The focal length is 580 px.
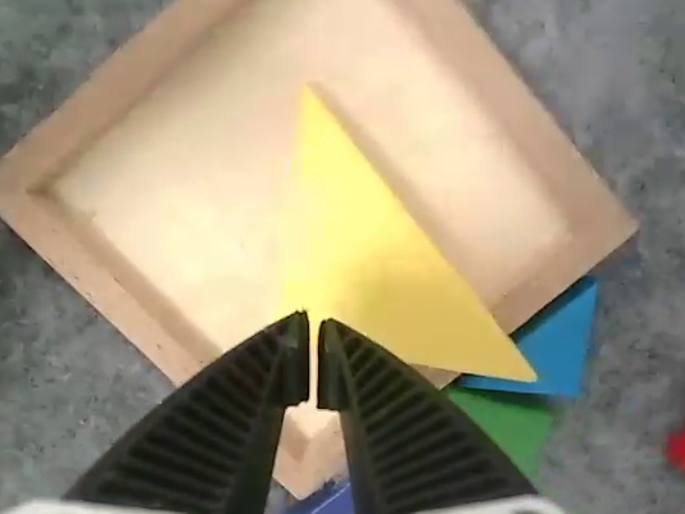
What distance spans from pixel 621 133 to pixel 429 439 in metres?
0.11

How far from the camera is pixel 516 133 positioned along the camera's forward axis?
0.15 metres

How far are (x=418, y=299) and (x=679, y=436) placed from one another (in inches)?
3.62

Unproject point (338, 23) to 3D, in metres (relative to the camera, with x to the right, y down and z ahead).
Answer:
(-0.001, -0.060, 0.147)

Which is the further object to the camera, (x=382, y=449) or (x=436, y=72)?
(x=436, y=72)

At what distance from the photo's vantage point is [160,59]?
0.462ft

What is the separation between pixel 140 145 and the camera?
0.15 meters

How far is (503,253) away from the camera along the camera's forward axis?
0.523 feet

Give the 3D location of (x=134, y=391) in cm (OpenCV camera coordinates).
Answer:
(-5.9, 3.8, 16.6)

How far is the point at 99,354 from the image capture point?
163 millimetres

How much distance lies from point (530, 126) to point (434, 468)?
94 millimetres

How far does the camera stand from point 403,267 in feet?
0.52

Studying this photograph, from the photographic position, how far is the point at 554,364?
163mm

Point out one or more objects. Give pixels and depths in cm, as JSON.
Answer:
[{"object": "yellow triangle", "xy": [359, 253], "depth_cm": 15.7}, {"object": "tray", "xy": [91, 263], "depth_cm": 14.7}]

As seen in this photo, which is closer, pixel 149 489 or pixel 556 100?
pixel 149 489

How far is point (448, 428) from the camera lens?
95mm
